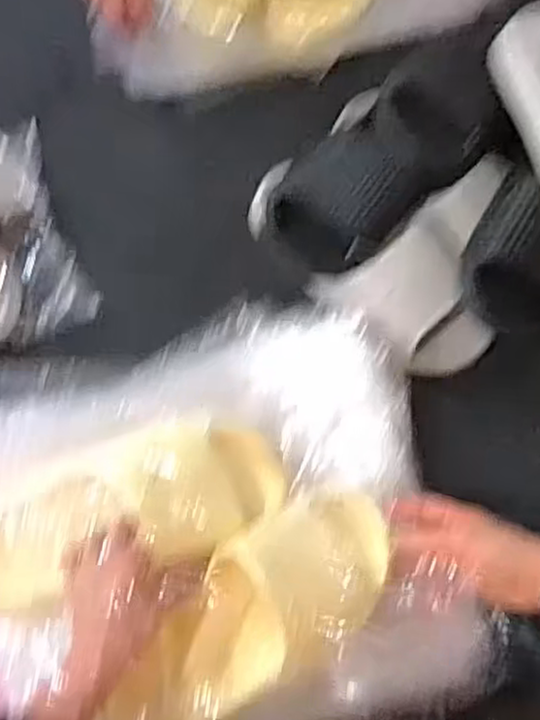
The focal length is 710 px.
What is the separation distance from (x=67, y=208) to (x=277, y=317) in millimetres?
253

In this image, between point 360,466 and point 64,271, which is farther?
point 64,271

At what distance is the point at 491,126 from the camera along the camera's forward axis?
679mm

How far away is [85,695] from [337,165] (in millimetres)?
483

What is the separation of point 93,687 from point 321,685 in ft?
0.576

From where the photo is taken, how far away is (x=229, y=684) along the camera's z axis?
1.661 ft

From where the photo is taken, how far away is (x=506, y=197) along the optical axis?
26.04 inches

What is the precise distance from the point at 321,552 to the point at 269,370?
159 mm

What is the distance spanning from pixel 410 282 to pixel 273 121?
23.7 cm

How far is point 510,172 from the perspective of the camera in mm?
672

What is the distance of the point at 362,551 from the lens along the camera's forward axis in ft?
1.789

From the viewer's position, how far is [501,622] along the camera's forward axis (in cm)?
54.6

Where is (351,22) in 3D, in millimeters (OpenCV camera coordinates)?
(83, -344, 783)

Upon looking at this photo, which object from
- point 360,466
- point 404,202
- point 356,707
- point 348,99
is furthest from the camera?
point 348,99

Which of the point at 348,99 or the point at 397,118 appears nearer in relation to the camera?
the point at 397,118

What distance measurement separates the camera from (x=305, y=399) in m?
0.599

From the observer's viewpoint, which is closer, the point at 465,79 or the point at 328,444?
the point at 328,444

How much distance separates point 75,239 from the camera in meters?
0.713

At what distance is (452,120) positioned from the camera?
682 mm

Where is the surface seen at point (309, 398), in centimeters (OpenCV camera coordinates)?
(3.3, 3.5, 60.0)

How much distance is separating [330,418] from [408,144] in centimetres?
26.7

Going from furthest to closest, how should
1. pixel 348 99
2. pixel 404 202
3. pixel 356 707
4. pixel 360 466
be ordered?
pixel 348 99 → pixel 404 202 → pixel 360 466 → pixel 356 707

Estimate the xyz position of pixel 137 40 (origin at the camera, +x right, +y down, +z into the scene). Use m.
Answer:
(-0.145, -0.340, 0.802)
